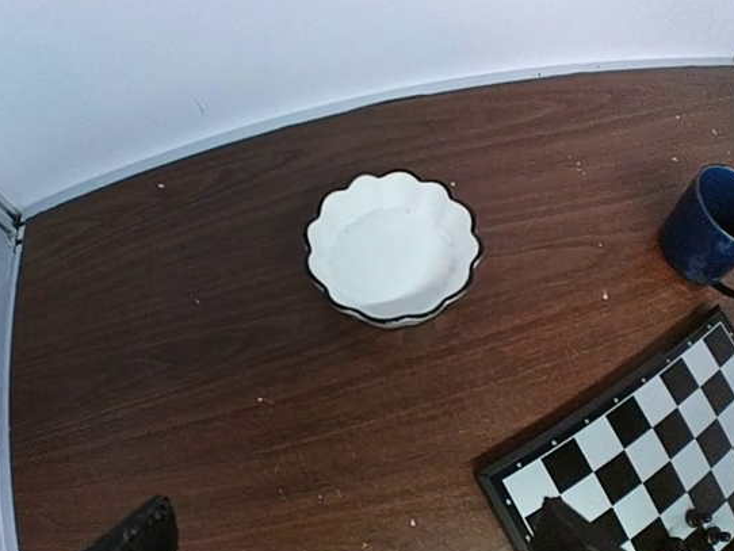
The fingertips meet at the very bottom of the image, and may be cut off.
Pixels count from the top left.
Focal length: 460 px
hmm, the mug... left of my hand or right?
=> Right
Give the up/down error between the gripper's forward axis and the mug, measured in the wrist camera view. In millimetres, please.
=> Up by 15 mm
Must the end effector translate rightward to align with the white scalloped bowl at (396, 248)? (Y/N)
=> Y
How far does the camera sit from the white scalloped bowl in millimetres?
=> 394 mm
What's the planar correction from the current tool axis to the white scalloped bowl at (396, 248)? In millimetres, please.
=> Right by 34 mm, down by 41 mm
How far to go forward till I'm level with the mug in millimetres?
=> 227 mm
